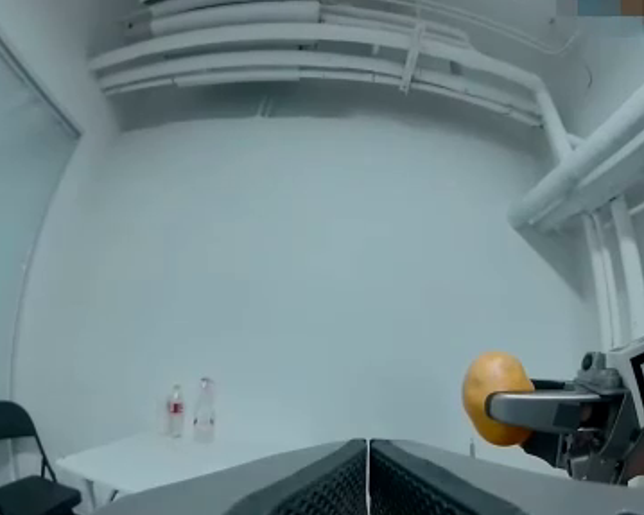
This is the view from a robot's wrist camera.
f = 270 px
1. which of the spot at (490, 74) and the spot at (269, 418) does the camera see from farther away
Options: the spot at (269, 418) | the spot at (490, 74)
the spot at (490, 74)
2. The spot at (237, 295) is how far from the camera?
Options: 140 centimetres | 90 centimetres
140 centimetres
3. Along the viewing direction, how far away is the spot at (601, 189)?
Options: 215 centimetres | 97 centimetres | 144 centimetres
97 centimetres
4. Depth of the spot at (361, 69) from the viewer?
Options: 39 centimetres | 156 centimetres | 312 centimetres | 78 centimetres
156 centimetres
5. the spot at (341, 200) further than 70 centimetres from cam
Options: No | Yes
Yes
